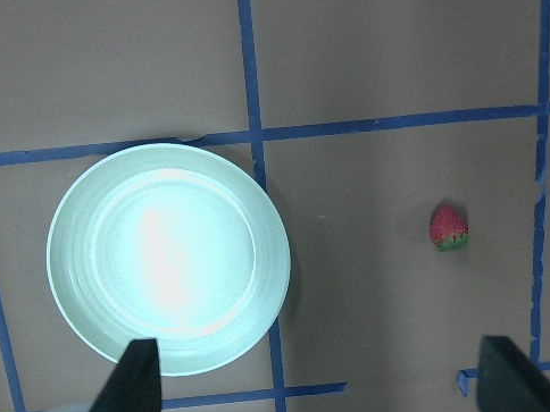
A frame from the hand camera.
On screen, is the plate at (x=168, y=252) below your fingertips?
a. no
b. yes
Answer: a
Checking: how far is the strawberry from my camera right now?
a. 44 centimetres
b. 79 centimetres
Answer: a
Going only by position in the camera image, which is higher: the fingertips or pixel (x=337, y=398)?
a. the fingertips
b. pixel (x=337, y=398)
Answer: a
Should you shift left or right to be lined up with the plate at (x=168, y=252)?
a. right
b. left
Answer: b
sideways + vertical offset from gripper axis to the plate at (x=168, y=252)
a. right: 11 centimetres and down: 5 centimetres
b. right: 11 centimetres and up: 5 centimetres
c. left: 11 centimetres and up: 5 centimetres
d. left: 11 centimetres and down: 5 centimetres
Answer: d
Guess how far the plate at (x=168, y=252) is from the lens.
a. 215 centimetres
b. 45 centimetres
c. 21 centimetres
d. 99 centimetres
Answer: b
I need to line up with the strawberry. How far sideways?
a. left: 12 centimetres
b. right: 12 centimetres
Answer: b
